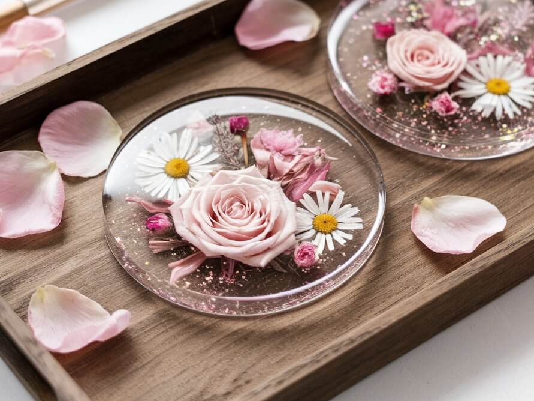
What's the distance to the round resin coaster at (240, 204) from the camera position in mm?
486
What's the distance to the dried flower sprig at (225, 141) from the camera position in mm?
514
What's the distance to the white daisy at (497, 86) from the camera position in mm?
540
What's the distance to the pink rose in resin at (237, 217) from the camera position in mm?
482
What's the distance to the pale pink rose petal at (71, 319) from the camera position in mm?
466
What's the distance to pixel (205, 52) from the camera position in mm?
550
